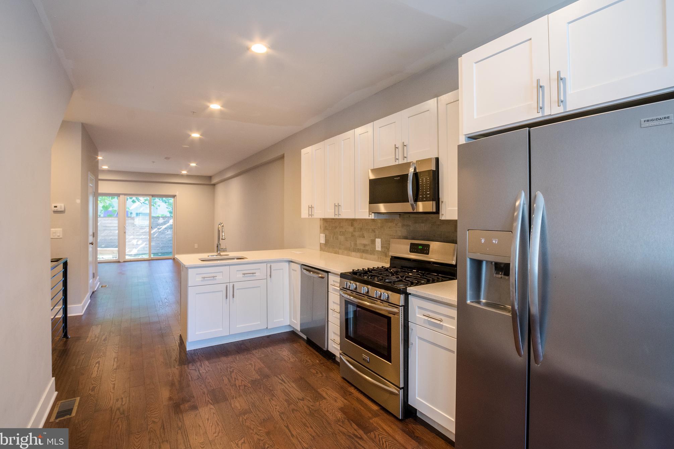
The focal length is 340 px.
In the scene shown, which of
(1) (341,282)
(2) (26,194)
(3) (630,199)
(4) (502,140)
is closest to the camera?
(3) (630,199)

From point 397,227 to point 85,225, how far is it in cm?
481

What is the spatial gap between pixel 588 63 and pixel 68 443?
10.9ft

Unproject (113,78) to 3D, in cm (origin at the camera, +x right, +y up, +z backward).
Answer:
(-209, 137, -317)

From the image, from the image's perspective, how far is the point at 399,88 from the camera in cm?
322

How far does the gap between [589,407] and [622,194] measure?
793 mm

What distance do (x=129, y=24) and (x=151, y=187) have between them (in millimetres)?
9078

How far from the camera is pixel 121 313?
4.80 m

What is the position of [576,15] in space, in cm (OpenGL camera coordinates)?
(97, 84, -136)

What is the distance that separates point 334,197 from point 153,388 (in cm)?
233

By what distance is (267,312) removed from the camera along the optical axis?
383 centimetres

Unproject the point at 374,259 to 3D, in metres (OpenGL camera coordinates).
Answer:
(0.39, -0.37, -3.54)

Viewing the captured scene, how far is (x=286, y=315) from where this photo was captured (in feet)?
13.0

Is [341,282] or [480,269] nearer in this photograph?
[480,269]

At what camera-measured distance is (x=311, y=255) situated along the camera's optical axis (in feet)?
13.4

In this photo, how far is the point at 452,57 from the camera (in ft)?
8.78

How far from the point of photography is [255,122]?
183 inches

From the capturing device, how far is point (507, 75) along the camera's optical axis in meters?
1.61

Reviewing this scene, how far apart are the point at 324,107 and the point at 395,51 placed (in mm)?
1444

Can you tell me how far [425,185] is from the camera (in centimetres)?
239

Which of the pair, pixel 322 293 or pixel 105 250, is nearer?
pixel 322 293

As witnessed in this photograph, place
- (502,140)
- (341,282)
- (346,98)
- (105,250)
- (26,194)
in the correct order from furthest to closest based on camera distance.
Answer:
1. (105,250)
2. (346,98)
3. (341,282)
4. (26,194)
5. (502,140)

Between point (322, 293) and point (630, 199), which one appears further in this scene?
point (322, 293)
